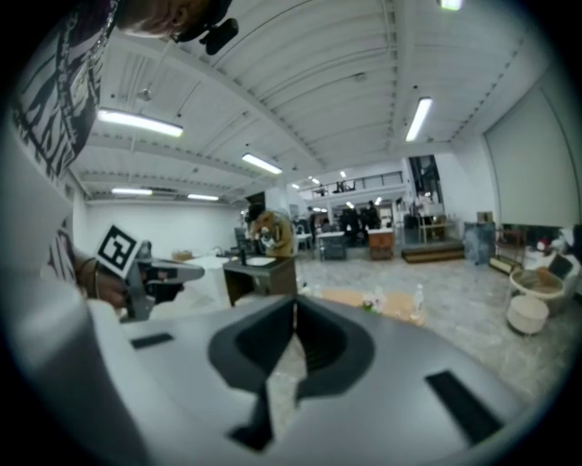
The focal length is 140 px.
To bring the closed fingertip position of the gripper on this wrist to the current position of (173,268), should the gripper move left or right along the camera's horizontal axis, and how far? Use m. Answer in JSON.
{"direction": "left", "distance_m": 0.201}

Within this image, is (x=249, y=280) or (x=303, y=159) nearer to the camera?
(x=249, y=280)

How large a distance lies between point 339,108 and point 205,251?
660.8 centimetres

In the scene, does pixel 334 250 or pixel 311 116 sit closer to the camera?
pixel 311 116

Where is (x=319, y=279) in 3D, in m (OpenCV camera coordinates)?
(0.494, 1.016, 2.619)

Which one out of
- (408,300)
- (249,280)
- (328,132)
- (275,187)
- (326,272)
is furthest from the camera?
(275,187)

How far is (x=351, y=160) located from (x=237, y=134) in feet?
9.87

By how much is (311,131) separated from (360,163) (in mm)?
1896

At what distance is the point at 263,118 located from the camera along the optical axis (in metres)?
1.61

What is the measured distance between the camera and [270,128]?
2111 millimetres

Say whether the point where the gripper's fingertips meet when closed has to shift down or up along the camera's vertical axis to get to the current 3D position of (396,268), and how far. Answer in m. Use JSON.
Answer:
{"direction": "down", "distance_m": 0.779}

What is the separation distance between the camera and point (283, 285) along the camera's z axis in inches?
53.03

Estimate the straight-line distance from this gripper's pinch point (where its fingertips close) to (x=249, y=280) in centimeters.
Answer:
202.1

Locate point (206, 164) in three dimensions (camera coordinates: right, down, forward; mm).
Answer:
(-2058, -1518, 2688)

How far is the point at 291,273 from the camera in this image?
150.7cm

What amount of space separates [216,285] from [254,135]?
9.124 feet

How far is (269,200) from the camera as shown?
17.211 feet

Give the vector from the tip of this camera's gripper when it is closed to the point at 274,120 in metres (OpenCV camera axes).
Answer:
(-0.311, -1.710, 1.641)

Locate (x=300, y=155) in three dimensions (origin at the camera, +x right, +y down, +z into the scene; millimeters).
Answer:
(143, -1909, 3261)

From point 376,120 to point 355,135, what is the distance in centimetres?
57.7

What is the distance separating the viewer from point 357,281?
2.25m

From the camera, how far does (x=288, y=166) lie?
151.41 inches

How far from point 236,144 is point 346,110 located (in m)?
2.16

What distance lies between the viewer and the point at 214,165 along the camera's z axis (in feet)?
9.34

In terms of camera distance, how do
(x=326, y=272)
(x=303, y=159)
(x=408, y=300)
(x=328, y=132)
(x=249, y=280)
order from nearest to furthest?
1. (x=408, y=300)
2. (x=249, y=280)
3. (x=328, y=132)
4. (x=326, y=272)
5. (x=303, y=159)

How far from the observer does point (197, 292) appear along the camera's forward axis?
7.612 ft

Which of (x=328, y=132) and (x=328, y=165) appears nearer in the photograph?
(x=328, y=132)
